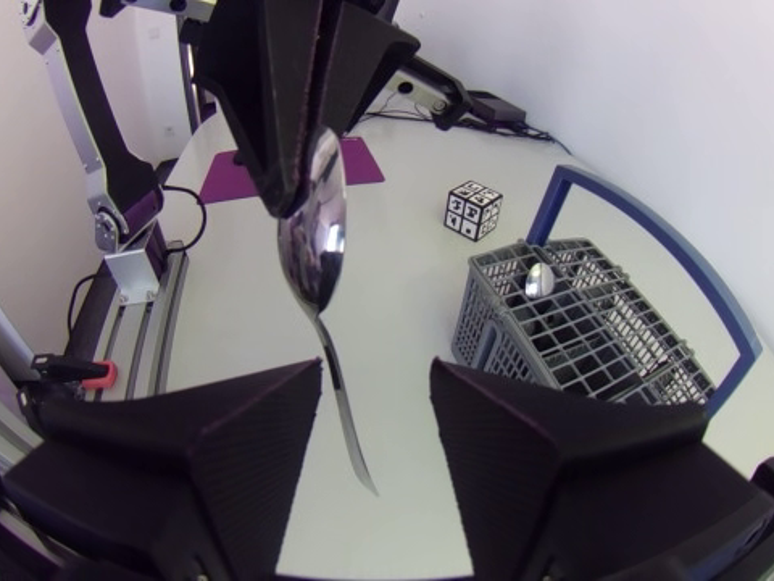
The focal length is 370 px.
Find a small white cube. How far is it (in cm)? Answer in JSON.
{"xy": [474, 207], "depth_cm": 49.8}
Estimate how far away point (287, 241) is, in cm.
9.1
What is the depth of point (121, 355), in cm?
30.1
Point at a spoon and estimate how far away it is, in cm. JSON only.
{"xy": [316, 242], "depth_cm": 8.5}
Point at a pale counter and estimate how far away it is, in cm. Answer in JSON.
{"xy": [395, 242], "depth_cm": 51.8}
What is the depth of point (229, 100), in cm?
9.7
